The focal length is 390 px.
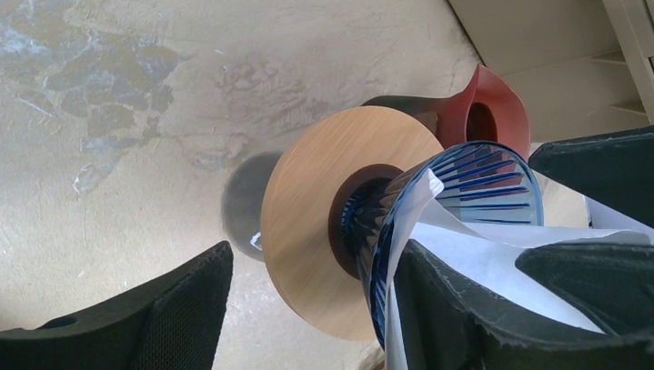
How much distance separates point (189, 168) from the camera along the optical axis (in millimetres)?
291

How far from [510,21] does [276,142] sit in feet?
0.840

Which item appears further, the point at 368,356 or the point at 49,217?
the point at 368,356

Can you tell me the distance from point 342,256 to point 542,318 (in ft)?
0.389

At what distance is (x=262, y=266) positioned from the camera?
12.65 inches

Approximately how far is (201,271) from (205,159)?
19.9 cm

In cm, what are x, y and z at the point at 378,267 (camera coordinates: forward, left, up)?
(13.7, -1.8, -2.9)

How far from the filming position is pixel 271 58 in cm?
31.9

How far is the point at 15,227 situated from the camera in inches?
9.53

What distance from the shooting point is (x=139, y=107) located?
273mm

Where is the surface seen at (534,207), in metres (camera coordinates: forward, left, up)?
(0.165, -0.090, -0.010)

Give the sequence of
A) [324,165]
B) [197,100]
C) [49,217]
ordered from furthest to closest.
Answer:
1. [197,100]
2. [49,217]
3. [324,165]

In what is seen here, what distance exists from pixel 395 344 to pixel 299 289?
0.208 ft

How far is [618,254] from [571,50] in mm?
298

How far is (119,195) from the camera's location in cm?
26.9

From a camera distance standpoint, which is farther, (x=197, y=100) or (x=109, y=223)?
(x=197, y=100)

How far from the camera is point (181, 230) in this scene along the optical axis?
0.289 m

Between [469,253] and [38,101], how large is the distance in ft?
0.869

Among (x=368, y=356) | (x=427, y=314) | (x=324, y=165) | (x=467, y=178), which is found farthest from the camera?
(x=368, y=356)

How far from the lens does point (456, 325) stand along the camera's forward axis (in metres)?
0.080

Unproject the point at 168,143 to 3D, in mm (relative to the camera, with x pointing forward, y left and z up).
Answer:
(283, 113, 30)

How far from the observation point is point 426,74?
1.321 feet

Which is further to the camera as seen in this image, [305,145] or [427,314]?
[305,145]
